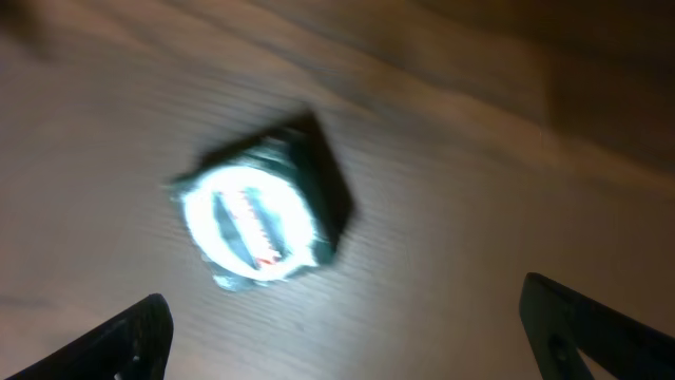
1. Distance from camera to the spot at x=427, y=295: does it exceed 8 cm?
yes
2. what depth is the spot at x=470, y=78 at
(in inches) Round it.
The depth is 6 in.
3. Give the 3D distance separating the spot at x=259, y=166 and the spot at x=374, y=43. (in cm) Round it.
7 cm
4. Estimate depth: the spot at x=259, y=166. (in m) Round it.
Maybe 0.14 m.
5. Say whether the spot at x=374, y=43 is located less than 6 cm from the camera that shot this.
no
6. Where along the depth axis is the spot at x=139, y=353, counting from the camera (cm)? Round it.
8 cm or so.
